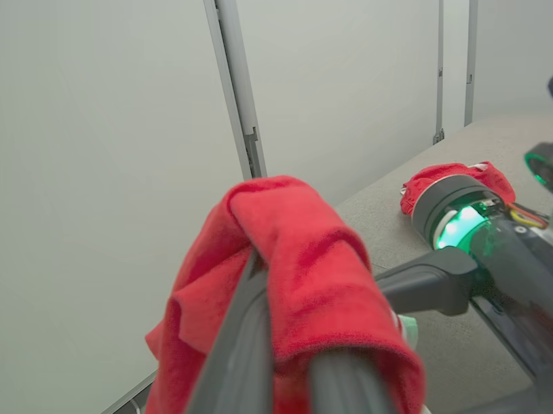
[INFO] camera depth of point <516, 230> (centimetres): 12.2
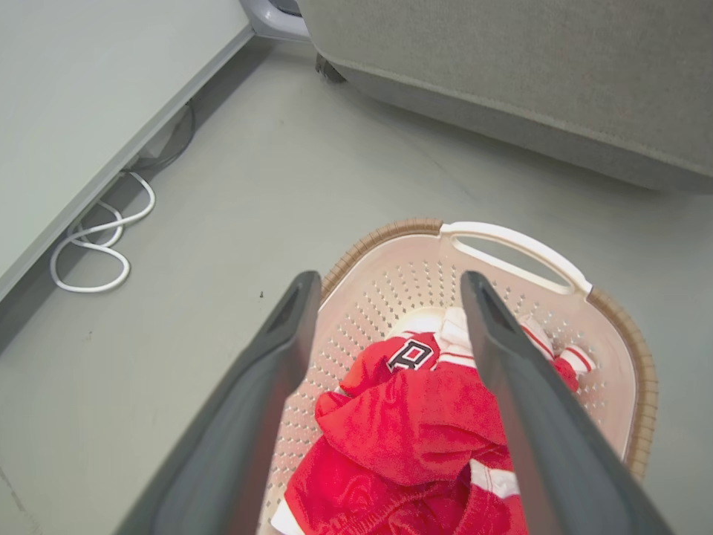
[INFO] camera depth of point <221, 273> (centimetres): 52.5
